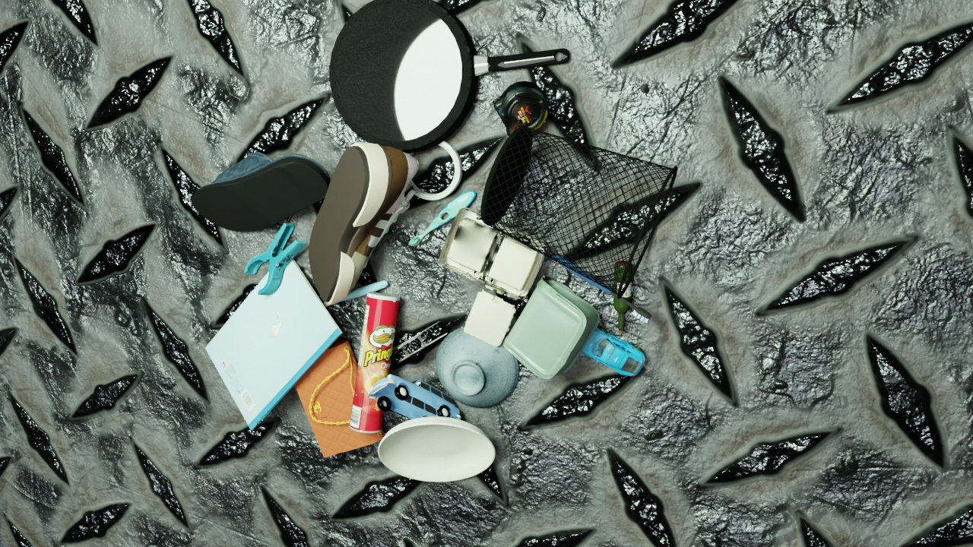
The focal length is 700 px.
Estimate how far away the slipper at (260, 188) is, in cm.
109.6
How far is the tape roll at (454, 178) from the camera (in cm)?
104.9
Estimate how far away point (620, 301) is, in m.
0.998
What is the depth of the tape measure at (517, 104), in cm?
97.3
